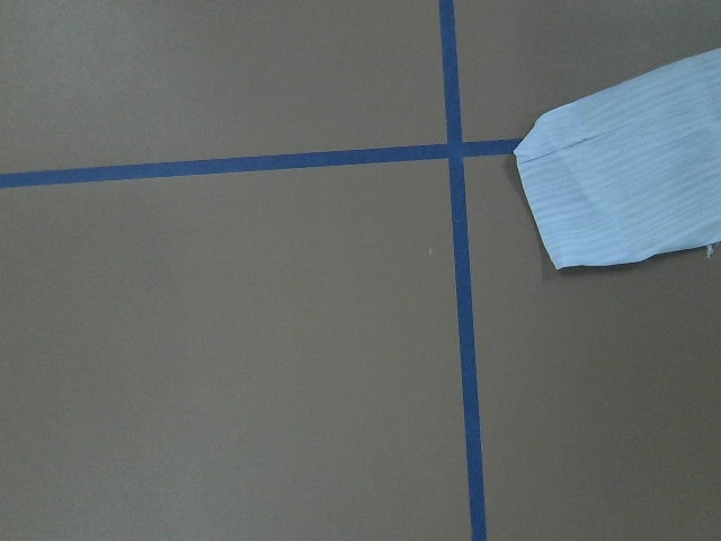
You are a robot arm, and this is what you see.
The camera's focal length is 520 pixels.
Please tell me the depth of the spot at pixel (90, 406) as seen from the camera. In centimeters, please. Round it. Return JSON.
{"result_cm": 37}
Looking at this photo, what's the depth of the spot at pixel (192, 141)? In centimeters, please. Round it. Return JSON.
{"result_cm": 36}
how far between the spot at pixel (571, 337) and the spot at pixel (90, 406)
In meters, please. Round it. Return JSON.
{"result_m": 0.33}
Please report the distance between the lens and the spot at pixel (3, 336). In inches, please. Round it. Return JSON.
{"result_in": 15}
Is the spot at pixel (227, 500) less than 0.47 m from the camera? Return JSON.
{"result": true}
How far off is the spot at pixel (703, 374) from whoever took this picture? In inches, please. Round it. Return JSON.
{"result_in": 14}
